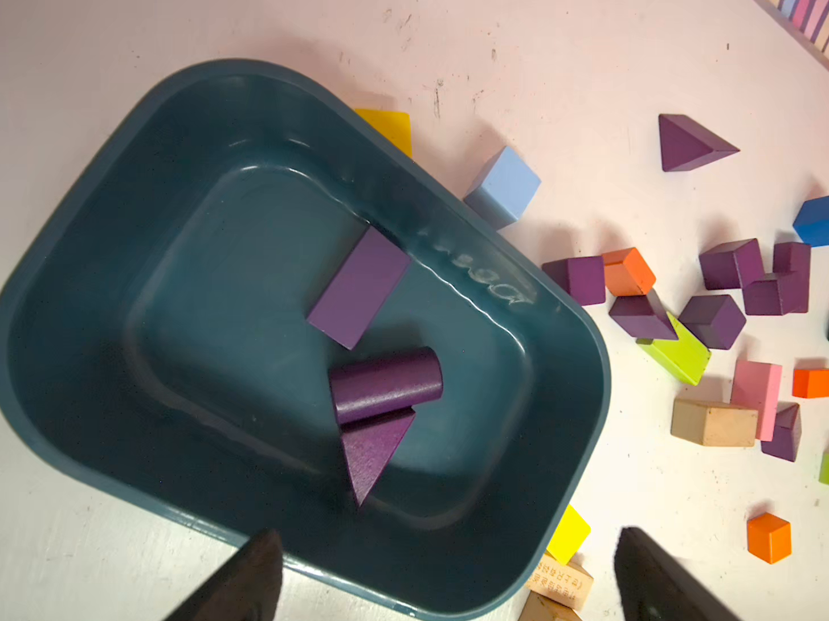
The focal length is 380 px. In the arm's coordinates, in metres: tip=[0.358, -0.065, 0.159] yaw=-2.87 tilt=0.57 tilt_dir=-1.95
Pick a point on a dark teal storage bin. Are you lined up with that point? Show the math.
Dark teal storage bin: at (76, 284)
Where the gripper would land: (370, 434)
Gap right in the image ≈ -0.113 m
Gap up in the image ≈ 0.068 m
Image right, in the arm's axes = (cos(yaw), sin(yaw)) = (cos(-2.87), sin(-2.87)) = (-0.963, -0.268)
Image up, in the arm's axes = (-sin(yaw), cos(yaw)) = (0.268, -0.963)
Move = gap right * image right + gap up * image up = -0.113 * (-0.963, -0.268) + 0.068 * (0.268, -0.963) = (0.127, -0.035) m
Target = tip + move = (0.358, -0.065) + (0.127, -0.035) = (0.485, -0.100) m
Length of the move = sqrt(0.127^2 + (-0.035)^2) = 0.132 m
Lined up (within 0.02 m)? 0.132 >= 0.02, so no
